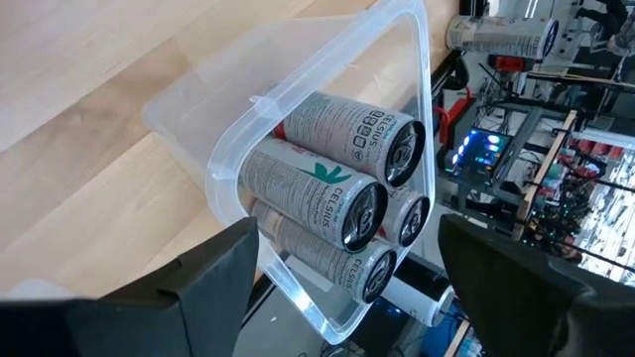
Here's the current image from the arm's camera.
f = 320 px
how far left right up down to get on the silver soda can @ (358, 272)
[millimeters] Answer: Right: 26 millimeters, then down: 116 millimeters.
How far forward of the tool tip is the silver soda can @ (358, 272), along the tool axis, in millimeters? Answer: Around 131 millimeters.
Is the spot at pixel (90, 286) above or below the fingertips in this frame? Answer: Below.
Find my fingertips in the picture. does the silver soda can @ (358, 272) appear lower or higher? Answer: Lower.
